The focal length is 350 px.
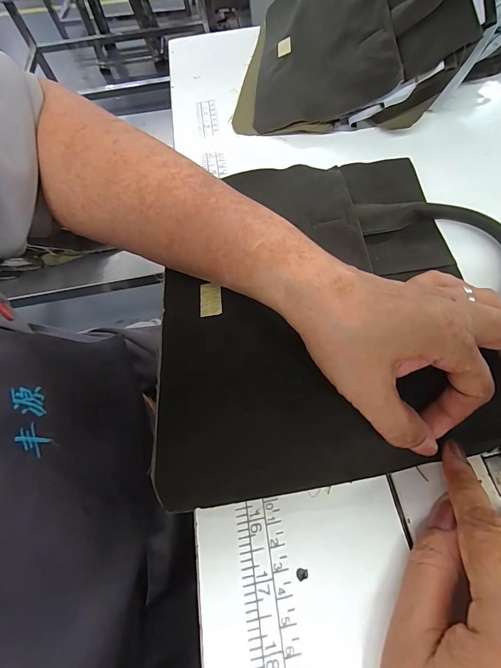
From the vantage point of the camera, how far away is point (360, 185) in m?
0.287

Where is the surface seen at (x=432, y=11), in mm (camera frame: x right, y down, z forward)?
(163, -289, 251)

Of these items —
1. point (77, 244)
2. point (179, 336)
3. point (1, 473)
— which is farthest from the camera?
point (77, 244)

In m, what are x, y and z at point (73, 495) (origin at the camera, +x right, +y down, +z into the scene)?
(-0.088, 0.079, 0.204)

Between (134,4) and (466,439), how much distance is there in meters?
2.642

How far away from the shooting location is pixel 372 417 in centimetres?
17.6

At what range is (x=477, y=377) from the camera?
0.555ft

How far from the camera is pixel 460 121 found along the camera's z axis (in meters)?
0.304

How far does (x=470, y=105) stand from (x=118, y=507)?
0.470 metres

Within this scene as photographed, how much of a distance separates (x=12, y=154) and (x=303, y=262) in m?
0.176

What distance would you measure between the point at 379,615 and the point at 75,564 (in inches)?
5.72

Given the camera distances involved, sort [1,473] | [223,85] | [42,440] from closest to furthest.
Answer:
1. [1,473]
2. [42,440]
3. [223,85]

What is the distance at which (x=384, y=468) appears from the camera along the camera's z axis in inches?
7.70

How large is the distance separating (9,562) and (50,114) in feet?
0.752

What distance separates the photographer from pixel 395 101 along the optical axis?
0.916ft

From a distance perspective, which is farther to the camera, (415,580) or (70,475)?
(70,475)

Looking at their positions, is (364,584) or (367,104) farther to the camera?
(367,104)

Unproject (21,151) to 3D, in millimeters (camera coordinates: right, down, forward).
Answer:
(-132, -109, 202)

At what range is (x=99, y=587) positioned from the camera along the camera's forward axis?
0.665 ft

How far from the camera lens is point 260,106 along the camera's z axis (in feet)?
1.123

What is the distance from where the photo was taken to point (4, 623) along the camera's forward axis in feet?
0.539

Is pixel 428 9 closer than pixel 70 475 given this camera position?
No

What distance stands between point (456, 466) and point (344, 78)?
1.125ft
